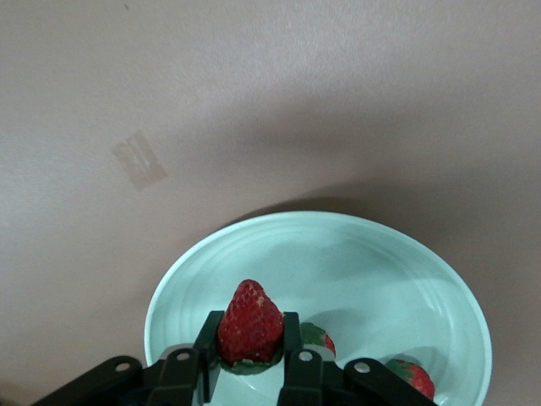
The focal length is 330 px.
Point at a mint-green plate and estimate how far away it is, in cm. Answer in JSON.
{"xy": [387, 299], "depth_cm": 19.3}
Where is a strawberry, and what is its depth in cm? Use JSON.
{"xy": [408, 371], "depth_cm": 19.4}
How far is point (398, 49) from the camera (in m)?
0.155
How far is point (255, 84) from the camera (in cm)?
16.8
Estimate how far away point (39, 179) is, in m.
0.200
